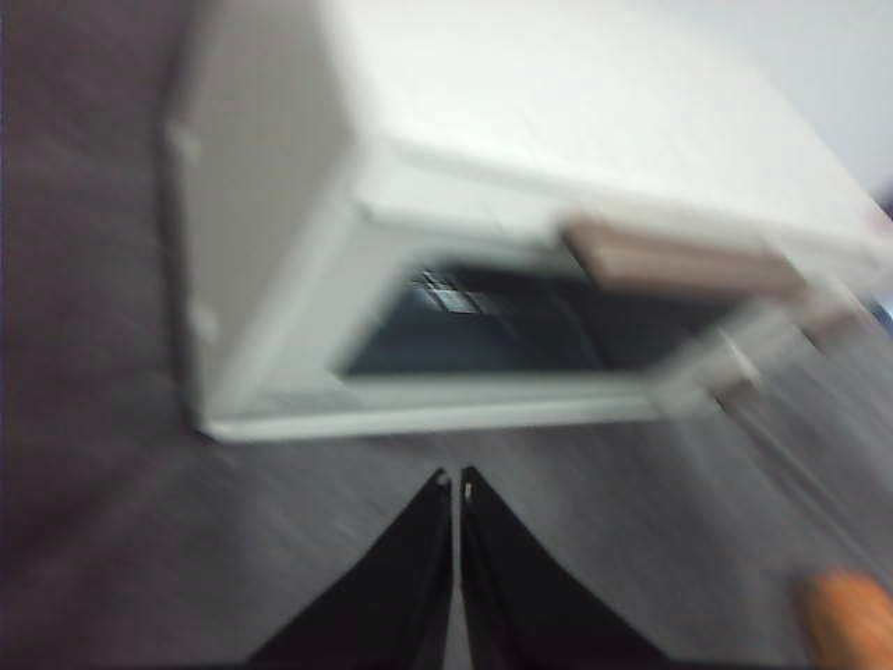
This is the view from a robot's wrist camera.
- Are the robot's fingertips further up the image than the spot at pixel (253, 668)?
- Yes.
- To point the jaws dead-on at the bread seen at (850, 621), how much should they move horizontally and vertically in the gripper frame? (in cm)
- It's 26.3 cm to the right and 25.8 cm down.
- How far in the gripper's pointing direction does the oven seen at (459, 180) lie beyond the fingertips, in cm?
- Still 9.1 cm.
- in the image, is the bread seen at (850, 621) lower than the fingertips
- Yes.
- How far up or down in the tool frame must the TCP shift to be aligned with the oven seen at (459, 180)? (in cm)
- The gripper's vertical error to the oven seen at (459, 180), expressed in its own frame, is 4.8 cm up.
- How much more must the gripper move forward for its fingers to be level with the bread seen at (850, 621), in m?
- About 0.226 m, forward only.
